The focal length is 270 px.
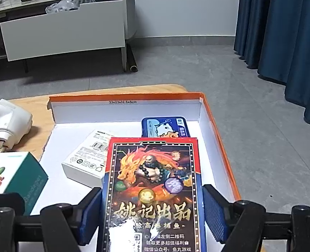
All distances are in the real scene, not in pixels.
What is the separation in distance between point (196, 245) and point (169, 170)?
4.4cm

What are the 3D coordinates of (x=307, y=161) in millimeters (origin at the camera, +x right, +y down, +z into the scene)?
(572, 131, 886)

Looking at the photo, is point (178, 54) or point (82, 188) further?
point (178, 54)

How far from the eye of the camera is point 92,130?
39.1 cm

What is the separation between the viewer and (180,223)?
12.5cm

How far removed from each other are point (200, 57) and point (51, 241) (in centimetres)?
168.3

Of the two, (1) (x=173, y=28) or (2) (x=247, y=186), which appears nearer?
(2) (x=247, y=186)

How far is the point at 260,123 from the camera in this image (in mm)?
1085

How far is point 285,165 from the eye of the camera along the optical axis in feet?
2.883

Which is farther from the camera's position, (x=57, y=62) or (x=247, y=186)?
(x=57, y=62)

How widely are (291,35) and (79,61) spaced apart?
121.4 cm

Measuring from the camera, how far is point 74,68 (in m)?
1.500

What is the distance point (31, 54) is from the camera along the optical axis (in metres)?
1.196

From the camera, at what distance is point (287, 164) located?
2.883ft

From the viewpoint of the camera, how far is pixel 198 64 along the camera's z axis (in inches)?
61.60

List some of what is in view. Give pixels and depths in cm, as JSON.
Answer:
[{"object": "white carton", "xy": [86, 163], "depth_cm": 29.6}, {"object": "red card box", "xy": [153, 199], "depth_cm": 13.4}]

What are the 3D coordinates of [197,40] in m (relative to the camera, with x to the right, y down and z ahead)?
(0.289, -0.583, 1.765)

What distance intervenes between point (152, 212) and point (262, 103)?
47.49 inches
